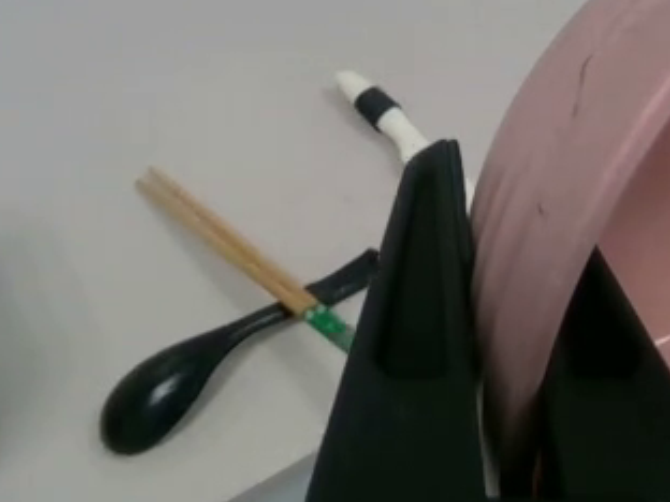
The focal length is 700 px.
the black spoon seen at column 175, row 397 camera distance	358 millimetres
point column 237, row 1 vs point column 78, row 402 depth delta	208 millimetres
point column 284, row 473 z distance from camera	348 millimetres
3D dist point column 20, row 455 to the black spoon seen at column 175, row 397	80 millimetres
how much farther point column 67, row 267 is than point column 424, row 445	368 millimetres
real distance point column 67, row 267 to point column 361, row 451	399 millimetres
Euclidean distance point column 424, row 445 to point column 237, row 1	576 millimetres
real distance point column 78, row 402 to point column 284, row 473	115 millimetres
